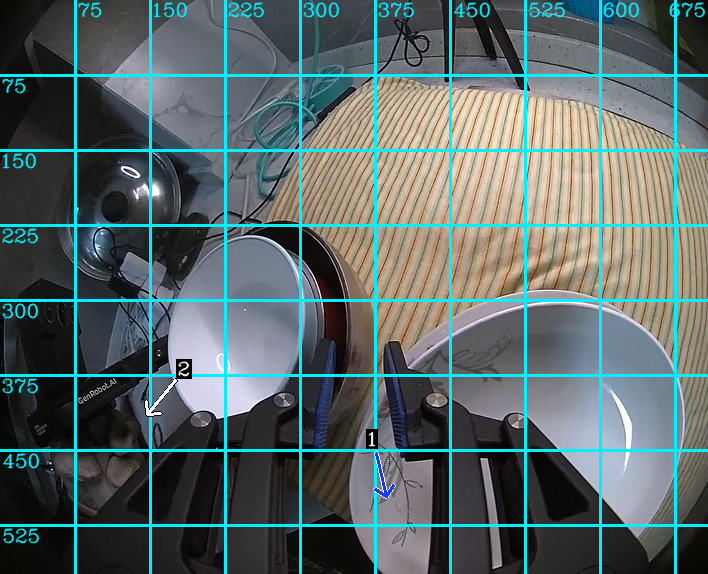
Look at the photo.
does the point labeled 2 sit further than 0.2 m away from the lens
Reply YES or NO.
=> YES
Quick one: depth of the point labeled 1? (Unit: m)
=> 0.114
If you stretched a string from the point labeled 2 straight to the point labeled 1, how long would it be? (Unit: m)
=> 0.524
